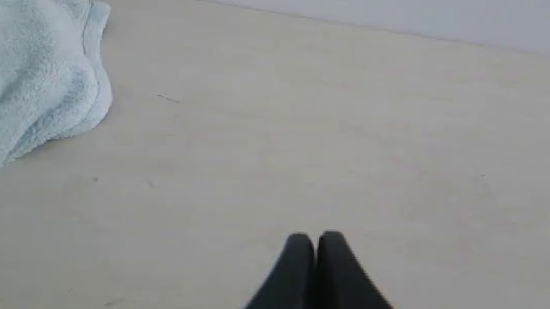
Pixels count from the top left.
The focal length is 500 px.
How far forward must the end effector still travel before its fingertips come level with the towel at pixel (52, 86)?
0.315 m
Lateral shift needed to align the end effector with the towel?
0.220 m left
